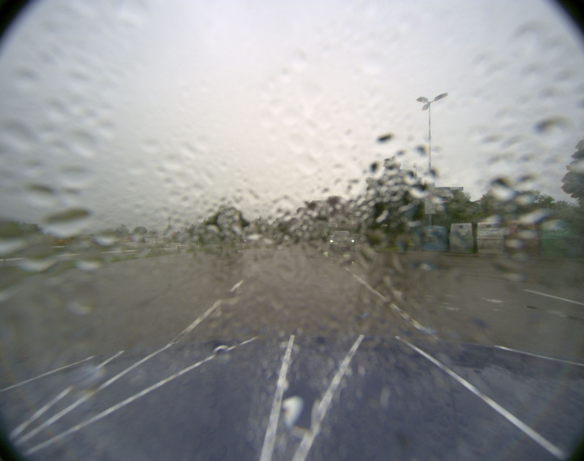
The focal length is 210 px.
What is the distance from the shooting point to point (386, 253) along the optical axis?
1377 centimetres

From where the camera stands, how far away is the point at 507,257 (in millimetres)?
10065

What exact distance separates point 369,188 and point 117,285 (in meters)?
16.7

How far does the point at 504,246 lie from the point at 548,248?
139 centimetres

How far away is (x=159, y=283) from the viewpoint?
7.00m

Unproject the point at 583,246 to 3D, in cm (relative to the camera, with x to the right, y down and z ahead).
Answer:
(1232, 56, 870)

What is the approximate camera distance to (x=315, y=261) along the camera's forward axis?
1121 cm

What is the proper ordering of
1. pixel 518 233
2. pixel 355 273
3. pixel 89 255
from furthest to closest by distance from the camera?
pixel 89 255 > pixel 518 233 > pixel 355 273

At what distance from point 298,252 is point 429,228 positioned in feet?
29.8

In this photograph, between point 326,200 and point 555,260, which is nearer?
point 555,260

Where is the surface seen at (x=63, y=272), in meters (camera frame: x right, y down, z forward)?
(-9.91, 1.73, 8.86)

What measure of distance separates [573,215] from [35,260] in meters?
39.3

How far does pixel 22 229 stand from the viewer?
4217 cm

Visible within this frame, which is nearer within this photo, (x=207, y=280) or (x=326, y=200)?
(x=207, y=280)

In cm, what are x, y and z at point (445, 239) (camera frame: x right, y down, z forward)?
(906, 40, 1216)

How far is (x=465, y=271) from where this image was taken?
11.2m

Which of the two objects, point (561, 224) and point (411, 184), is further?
point (411, 184)

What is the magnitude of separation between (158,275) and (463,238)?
15.1 metres

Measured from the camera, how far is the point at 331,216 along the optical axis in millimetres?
62225

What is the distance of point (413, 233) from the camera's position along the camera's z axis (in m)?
45.7

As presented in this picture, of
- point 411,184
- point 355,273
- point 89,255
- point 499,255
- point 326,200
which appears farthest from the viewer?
point 326,200

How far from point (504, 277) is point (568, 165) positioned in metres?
7.89

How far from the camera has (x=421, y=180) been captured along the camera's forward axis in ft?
56.3
